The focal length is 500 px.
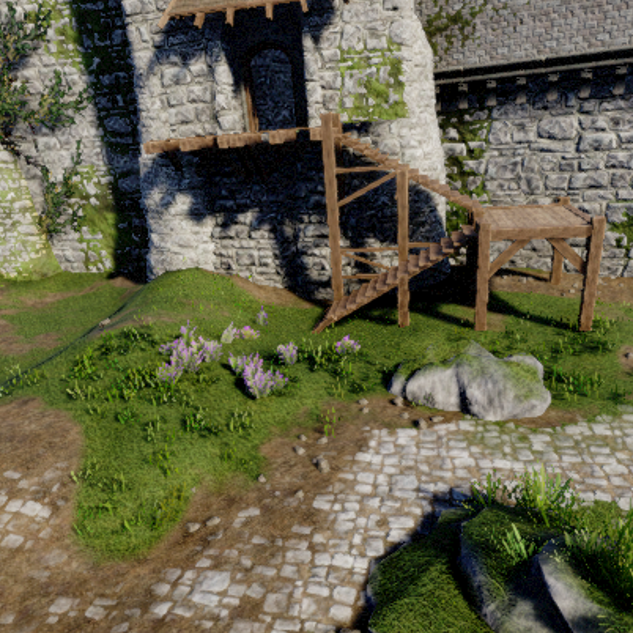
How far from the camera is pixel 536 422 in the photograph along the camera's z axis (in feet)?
36.1

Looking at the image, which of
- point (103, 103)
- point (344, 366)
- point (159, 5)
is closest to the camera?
point (344, 366)

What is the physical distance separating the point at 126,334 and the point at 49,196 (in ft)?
44.2

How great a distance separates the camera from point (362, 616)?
269 inches

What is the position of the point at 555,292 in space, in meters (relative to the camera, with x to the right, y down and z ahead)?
(8.41, -0.81, 17.65)

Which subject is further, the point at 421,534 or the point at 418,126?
the point at 418,126

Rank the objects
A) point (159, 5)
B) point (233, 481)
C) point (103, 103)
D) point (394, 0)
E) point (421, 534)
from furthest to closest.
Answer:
point (103, 103) → point (159, 5) → point (394, 0) → point (233, 481) → point (421, 534)

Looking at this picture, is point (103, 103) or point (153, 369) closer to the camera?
point (153, 369)

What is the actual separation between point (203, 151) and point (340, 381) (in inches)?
438

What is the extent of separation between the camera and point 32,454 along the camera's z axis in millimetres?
9964

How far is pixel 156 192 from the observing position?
1957 centimetres

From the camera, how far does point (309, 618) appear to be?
22.4 ft

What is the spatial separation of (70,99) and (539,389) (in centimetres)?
2232

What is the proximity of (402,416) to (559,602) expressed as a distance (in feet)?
20.4

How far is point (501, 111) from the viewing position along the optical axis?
18.6 m

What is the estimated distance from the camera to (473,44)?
58.6 ft

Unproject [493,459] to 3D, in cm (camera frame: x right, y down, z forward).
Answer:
(358, 290, 995)

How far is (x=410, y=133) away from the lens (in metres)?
17.6

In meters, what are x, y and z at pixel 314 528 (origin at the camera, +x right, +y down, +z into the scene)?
(-0.03, 3.71, 8.58)

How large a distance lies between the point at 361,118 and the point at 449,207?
17.4ft

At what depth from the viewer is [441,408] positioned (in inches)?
467

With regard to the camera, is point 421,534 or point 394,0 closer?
point 421,534

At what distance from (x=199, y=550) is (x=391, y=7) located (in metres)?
16.5
